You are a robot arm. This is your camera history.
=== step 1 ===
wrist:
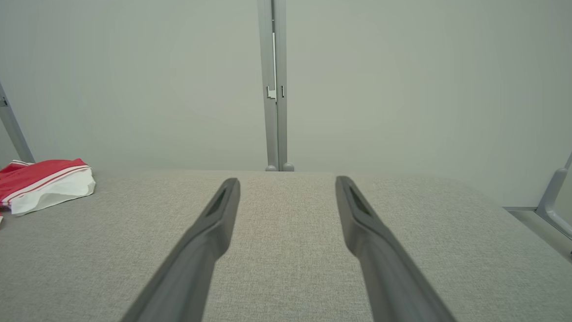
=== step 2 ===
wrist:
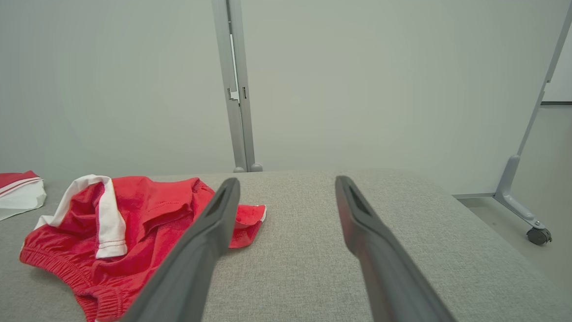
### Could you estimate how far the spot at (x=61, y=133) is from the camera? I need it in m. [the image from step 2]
From the lens, the spot at (x=61, y=133) is about 0.735 metres away.

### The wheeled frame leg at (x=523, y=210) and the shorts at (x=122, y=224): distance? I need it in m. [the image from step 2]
The actual distance between the wheeled frame leg at (x=523, y=210) and the shorts at (x=122, y=224) is close to 1.157 metres.

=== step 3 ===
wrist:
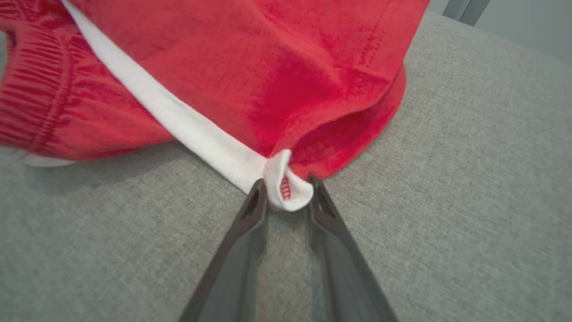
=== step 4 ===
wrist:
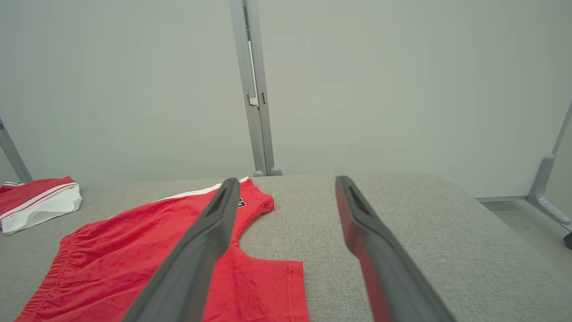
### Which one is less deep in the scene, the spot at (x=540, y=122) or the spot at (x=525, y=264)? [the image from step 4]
When the spot at (x=540, y=122) and the spot at (x=525, y=264) are compared by distance to the camera, the closer is the spot at (x=525, y=264).

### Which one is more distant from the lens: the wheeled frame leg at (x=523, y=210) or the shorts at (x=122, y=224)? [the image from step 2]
Measured from the camera, the farther of the wheeled frame leg at (x=523, y=210) and the shorts at (x=122, y=224) is the wheeled frame leg.

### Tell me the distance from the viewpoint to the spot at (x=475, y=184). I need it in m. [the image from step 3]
Looking through the camera, the spot at (x=475, y=184) is about 0.108 metres away.

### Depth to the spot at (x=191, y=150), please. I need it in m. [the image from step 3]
The photo places the spot at (x=191, y=150) at a depth of 0.107 metres.

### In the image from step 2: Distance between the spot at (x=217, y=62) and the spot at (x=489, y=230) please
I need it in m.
A string stretched from the spot at (x=217, y=62) to the spot at (x=489, y=230) would measure 0.700 metres.

